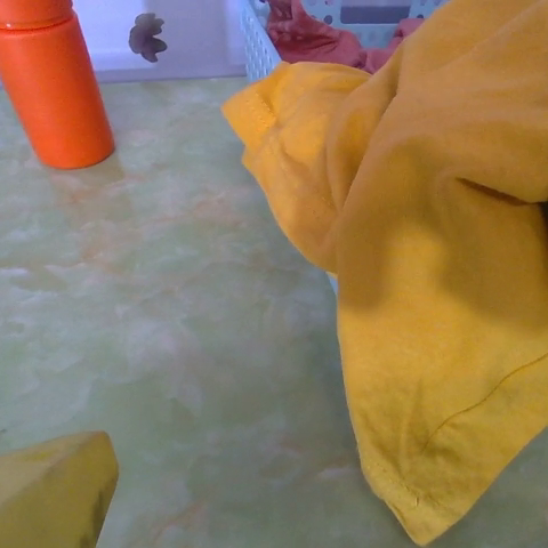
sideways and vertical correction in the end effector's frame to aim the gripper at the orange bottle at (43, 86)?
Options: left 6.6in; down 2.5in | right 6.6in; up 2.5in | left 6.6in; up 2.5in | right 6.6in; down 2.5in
left 6.6in; up 2.5in

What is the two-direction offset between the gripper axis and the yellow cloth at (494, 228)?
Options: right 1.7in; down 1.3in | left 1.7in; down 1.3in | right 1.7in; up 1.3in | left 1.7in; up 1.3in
right 1.7in; up 1.3in

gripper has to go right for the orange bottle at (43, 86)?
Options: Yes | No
No

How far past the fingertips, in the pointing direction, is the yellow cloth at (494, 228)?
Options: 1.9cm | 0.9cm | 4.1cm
4.1cm

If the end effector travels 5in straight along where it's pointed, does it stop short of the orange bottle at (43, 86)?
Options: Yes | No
Yes

